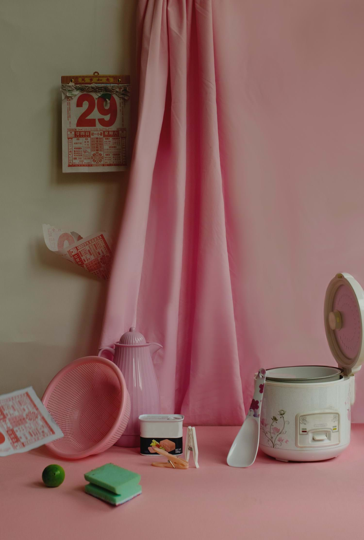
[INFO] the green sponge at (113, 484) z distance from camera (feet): 4
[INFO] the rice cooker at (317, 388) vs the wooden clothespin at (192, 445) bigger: rice cooker
